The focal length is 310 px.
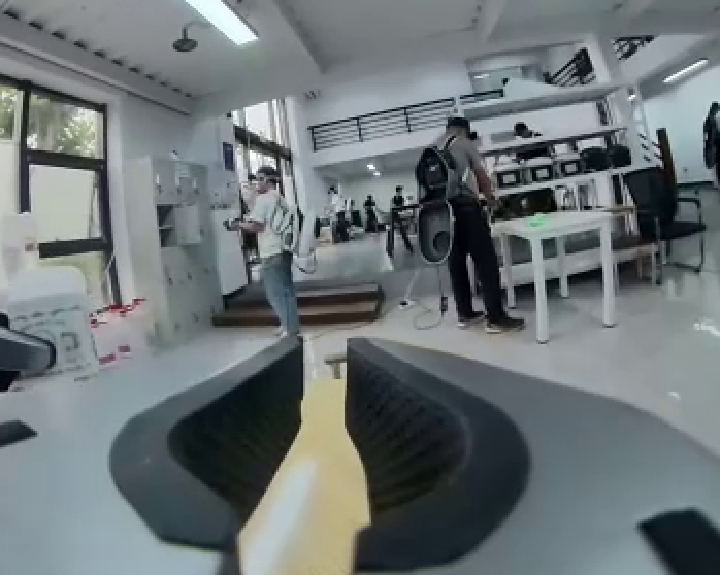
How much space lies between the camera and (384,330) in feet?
9.023

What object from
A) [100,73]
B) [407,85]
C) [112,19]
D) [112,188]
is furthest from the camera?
[407,85]

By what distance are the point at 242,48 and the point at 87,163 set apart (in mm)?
2041

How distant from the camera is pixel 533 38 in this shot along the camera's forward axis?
2.542 meters

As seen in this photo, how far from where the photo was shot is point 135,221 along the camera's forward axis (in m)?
2.521

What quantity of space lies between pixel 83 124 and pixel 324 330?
10.682ft

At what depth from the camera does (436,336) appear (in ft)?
8.118

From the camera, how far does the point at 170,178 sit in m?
2.612

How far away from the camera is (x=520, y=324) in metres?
2.289

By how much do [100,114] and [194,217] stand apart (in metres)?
1.608

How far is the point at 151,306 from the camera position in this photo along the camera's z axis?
2.695 meters

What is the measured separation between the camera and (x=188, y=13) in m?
1.636

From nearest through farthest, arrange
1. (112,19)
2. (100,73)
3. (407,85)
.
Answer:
(112,19)
(100,73)
(407,85)

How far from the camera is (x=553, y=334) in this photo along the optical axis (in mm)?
2084

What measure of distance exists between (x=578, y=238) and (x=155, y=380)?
426.8 centimetres

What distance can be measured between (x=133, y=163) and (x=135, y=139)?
47.5 cm

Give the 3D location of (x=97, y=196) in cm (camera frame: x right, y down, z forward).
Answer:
(-269.3, -76.2, 247.4)

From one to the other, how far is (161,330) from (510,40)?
480.0 centimetres

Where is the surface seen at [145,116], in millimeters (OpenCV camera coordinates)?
(-2440, -1798, 2644)

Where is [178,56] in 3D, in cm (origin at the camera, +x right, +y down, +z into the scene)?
(-184.8, -223.6, 222.5)

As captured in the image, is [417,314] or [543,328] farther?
[417,314]

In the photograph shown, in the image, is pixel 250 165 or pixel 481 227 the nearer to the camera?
pixel 481 227
